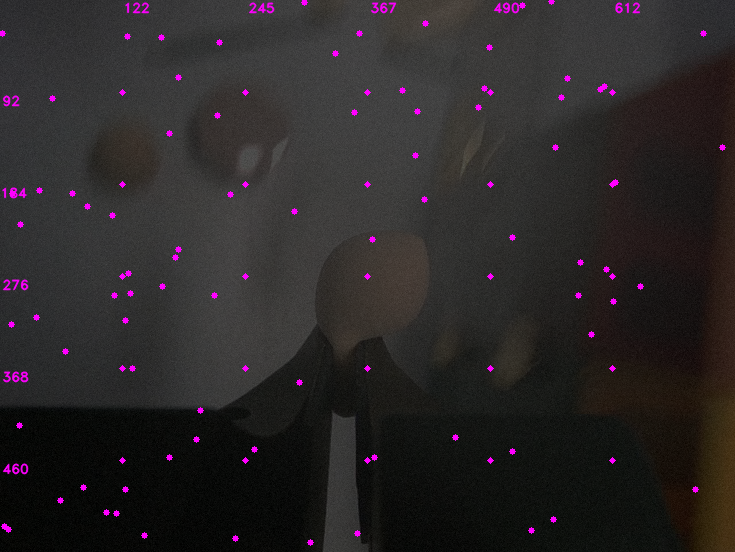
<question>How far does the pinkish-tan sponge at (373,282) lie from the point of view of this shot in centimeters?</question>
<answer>12.6</answer>
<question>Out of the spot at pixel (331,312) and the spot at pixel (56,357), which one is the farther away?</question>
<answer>spot at pixel (56,357)</answer>
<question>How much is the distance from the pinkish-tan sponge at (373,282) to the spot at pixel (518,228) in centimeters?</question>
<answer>23.7</answer>
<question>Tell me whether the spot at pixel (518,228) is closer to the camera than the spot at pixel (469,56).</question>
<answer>yes</answer>
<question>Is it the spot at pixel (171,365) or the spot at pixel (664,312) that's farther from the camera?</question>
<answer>spot at pixel (171,365)</answer>
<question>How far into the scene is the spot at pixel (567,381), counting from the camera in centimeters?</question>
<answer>26.6</answer>
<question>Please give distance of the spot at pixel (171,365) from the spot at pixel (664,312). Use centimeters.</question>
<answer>30.9</answer>
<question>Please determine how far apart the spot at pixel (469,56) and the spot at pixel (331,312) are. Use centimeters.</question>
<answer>39.6</answer>
